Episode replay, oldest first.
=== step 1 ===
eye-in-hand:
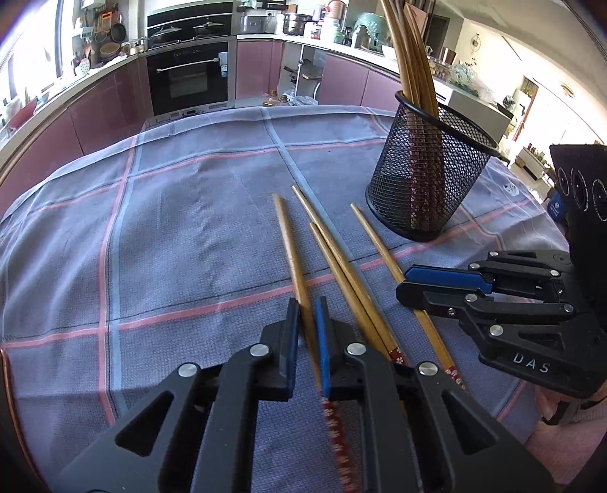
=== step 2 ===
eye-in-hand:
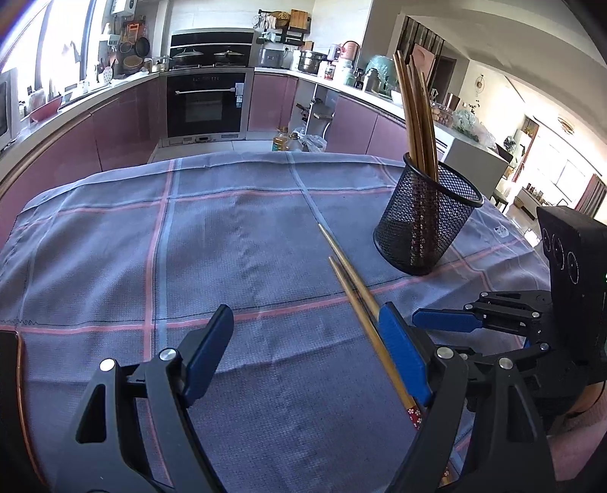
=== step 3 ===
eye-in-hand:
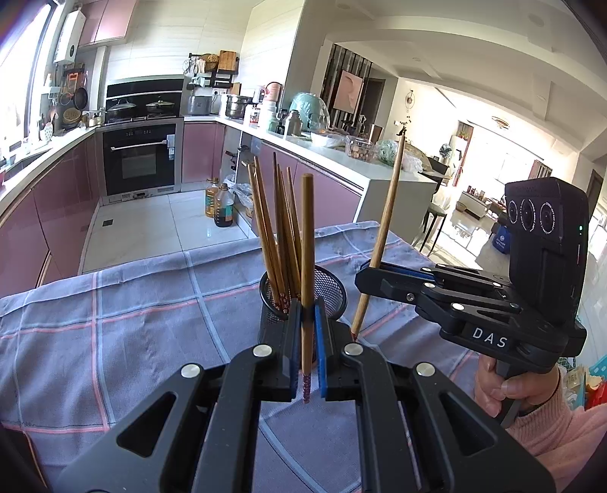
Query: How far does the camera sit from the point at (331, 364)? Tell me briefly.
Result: Looks like 74 mm.
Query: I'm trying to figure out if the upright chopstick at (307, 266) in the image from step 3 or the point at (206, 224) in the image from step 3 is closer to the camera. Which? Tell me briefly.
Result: It's the upright chopstick at (307, 266) in the image from step 3.
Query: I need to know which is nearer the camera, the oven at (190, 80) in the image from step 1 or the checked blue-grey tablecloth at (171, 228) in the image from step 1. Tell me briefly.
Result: Looks like the checked blue-grey tablecloth.
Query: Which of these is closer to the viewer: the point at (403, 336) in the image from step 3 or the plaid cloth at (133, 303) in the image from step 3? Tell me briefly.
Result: It looks like the plaid cloth at (133, 303) in the image from step 3 is nearer.
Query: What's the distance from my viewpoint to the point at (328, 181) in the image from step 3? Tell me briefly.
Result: Close to 895 mm.
